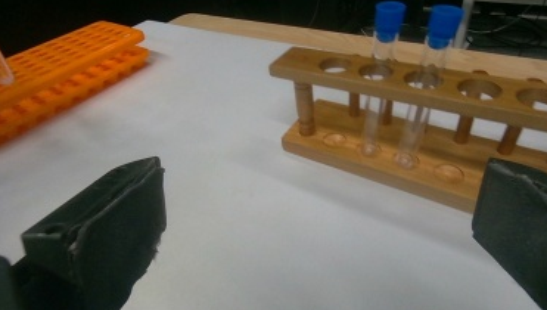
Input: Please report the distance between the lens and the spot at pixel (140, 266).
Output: 8cm
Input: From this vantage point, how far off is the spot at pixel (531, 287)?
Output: 7cm
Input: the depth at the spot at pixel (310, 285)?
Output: 20cm
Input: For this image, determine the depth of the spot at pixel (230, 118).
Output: 34cm
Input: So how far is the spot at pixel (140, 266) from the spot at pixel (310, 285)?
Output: 14cm
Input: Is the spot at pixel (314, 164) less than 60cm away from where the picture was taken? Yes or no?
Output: yes
